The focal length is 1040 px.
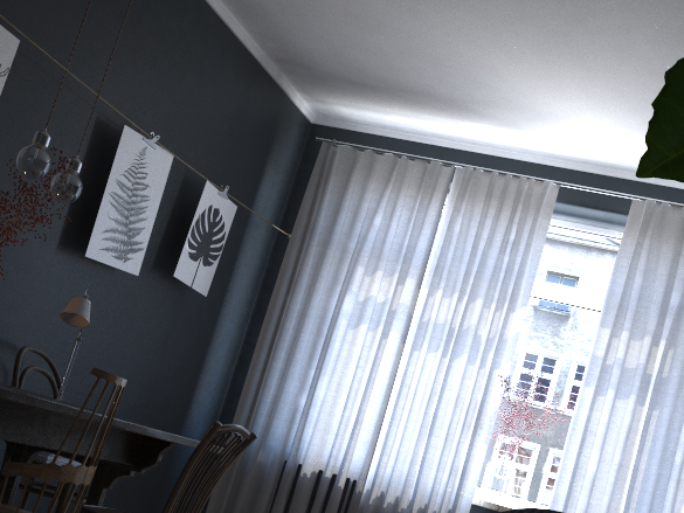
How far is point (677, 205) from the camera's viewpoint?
5932mm

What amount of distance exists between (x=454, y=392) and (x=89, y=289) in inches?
85.4

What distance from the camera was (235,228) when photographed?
21.2 feet

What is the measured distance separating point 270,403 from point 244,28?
2221 millimetres

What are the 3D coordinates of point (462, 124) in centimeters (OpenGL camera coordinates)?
(74, 81, -642)

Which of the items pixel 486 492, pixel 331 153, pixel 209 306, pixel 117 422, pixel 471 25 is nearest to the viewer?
pixel 117 422

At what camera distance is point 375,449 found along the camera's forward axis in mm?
6105

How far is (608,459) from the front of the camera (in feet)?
18.4

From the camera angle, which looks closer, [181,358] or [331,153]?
[181,358]

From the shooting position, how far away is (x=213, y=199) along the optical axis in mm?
5941

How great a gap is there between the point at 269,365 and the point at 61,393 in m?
2.05

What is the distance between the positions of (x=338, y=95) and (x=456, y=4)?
175cm

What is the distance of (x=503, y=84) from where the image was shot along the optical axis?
5.66 metres

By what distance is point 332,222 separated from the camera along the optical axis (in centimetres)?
666

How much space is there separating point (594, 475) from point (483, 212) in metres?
1.71

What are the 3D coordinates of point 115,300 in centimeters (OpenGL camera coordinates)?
(-117, -23, -546)

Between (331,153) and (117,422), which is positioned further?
(331,153)

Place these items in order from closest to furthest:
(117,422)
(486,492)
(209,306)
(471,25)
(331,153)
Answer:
(117,422), (471,25), (486,492), (209,306), (331,153)

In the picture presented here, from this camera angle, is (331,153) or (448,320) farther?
(331,153)

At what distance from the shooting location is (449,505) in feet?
19.3

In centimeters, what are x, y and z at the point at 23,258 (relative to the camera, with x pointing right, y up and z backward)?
(-141, -2, -477)

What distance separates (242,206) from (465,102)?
1.51m

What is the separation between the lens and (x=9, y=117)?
4547 millimetres
